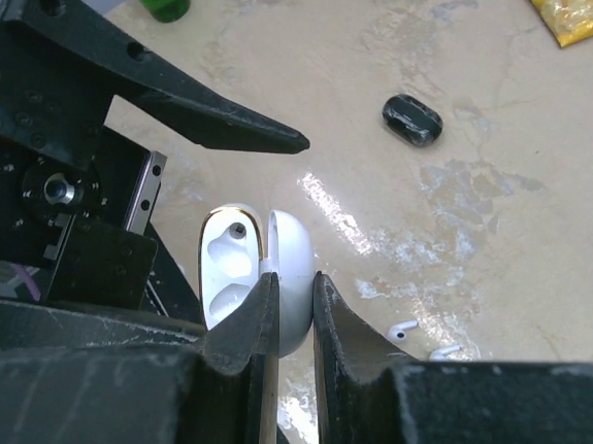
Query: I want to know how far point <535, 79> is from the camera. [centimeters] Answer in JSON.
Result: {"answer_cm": 42.7}
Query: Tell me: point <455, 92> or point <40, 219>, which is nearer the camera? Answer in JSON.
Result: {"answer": "point <40, 219>"}
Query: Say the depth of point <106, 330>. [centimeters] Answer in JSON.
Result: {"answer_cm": 15.0}
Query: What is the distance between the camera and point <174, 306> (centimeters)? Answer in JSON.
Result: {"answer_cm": 41.8}
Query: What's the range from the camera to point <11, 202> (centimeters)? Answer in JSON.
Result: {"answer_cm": 16.8}
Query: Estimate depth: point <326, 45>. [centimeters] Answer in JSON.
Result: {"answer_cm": 49.7}
